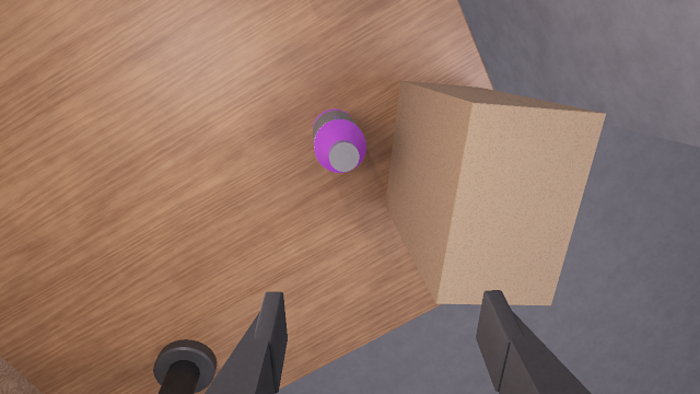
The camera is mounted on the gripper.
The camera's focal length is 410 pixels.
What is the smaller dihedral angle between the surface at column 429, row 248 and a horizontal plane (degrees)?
90
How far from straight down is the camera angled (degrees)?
20
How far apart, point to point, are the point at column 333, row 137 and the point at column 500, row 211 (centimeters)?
18.2
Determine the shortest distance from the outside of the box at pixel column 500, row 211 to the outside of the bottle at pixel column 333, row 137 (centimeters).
5.2
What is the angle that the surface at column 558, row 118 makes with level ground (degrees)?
0
